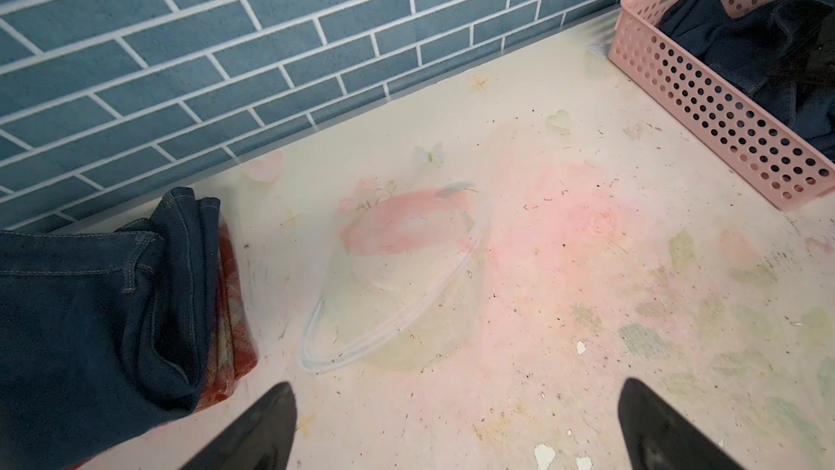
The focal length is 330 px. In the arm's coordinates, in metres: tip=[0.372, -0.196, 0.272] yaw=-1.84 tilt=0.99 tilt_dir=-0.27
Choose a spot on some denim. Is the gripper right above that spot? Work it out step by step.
Denim: pixel (105, 300)
Where the gripper would land: (455, 401)
Gap right in the picture ~ -0.334 m
Gap up in the picture ~ 0.083 m
Picture right, in the arm's axes = (cos(yaw), sin(yaw)) = (cos(-1.84), sin(-1.84)) = (-0.266, -0.964)
Picture up, in the arm's axes = (-sin(yaw), cos(yaw)) = (0.964, -0.266)
Move = gap right * picture right + gap up * picture up = -0.334 * (-0.266, -0.964) + 0.083 * (0.964, -0.266) = (0.169, 0.300) m
Goal = tip + move = (0.372, -0.196) + (0.169, 0.300) = (0.541, 0.104) m
Length of the move = sqrt(0.169**2 + 0.300**2) = 0.344 m
Lined up (within 0.02 m)? 0.344 >= 0.02, so no
